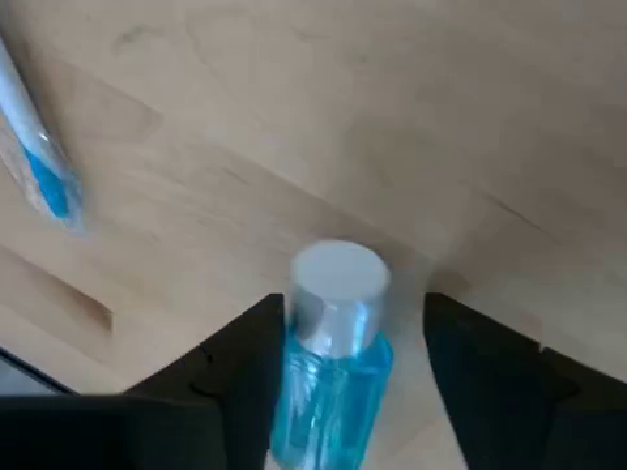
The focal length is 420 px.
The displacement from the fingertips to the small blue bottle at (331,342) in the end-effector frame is 1 centimeter left, 0 centimeters down and 1 centimeter back.
